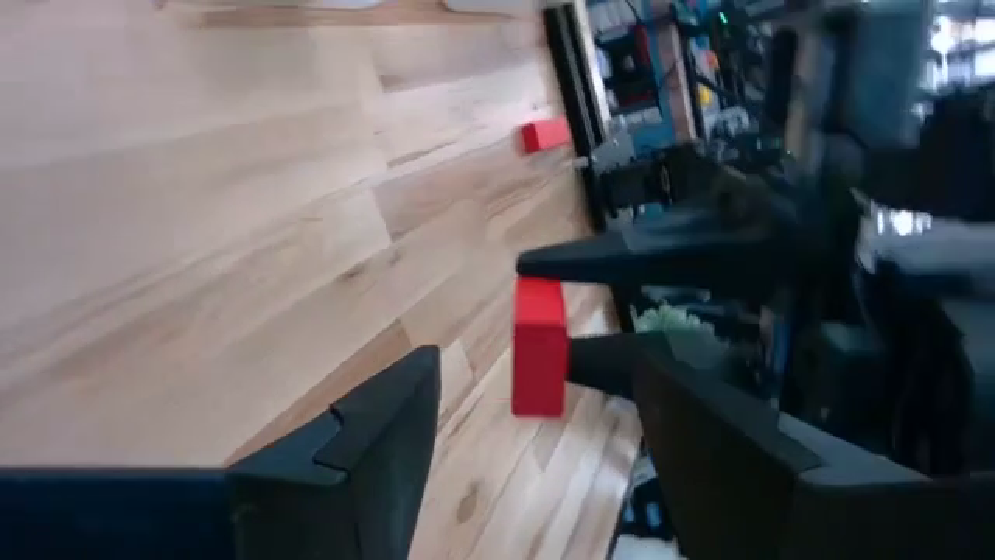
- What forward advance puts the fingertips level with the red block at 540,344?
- 40 mm or so.
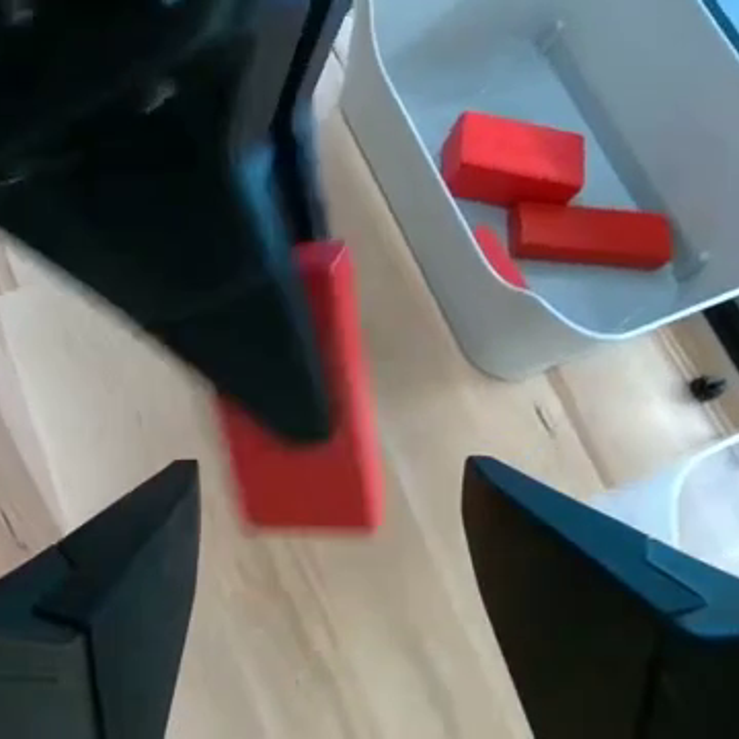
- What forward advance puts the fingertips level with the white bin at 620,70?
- 262 mm or so.
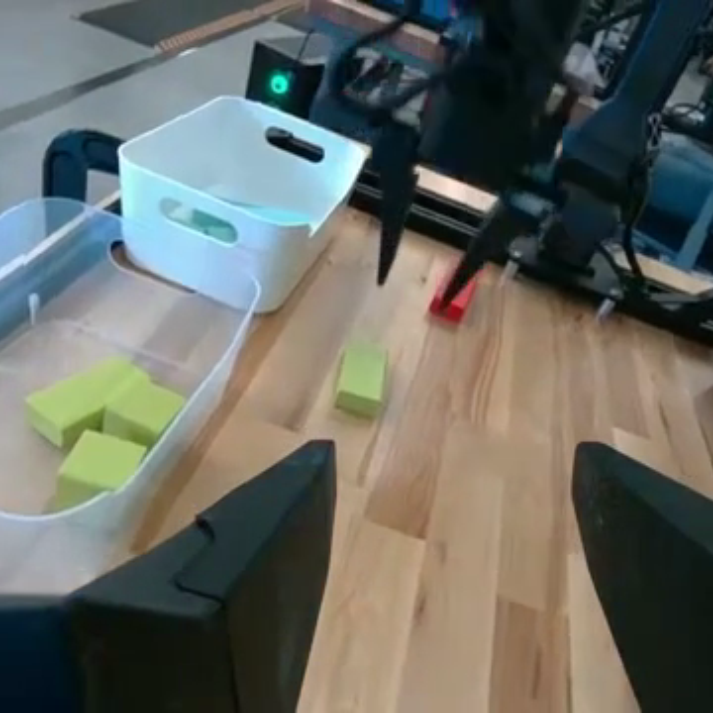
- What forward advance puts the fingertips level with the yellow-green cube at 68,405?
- 204 mm or so.
